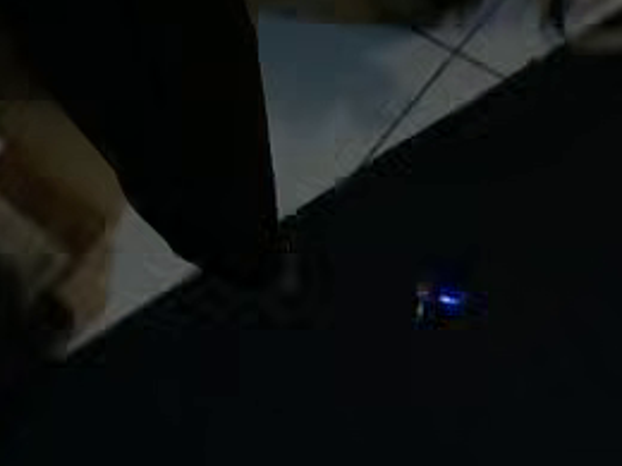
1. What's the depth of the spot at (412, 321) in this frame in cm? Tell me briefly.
69.5 centimetres from the camera.
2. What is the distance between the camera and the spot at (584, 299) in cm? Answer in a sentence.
I'd say 66.4 centimetres.
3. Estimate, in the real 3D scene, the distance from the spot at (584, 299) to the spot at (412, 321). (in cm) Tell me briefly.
Around 12.7 centimetres, point to point.
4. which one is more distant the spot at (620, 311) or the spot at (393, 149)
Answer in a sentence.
The farther one is the spot at (393, 149).
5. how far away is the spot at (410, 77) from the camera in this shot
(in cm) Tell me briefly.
Approximately 81.4 centimetres.
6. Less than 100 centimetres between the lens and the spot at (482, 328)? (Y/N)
Y
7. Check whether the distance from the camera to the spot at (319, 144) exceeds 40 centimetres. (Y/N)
Y
